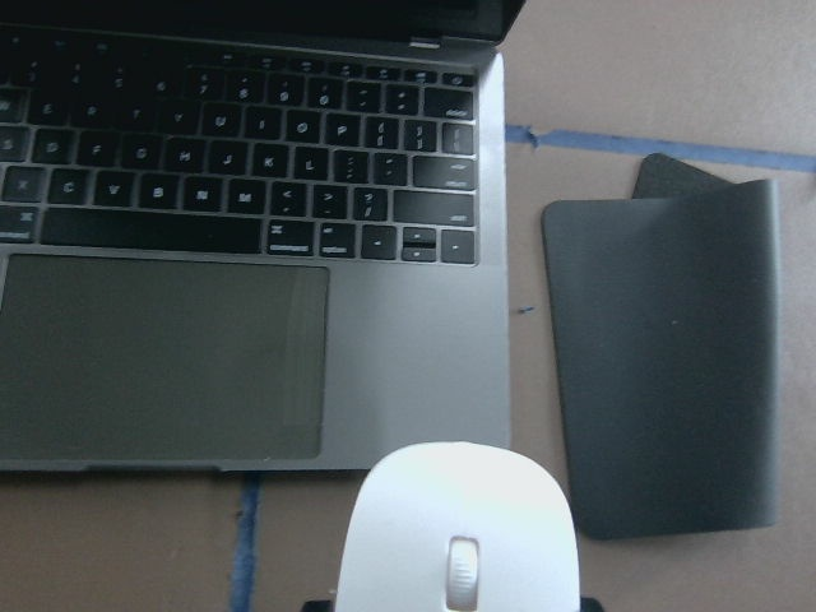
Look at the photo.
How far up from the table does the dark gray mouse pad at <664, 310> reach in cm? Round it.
I'd say 2cm.
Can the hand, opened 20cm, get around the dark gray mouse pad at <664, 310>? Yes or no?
yes
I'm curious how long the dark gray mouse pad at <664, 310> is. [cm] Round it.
Somewhere around 17cm.
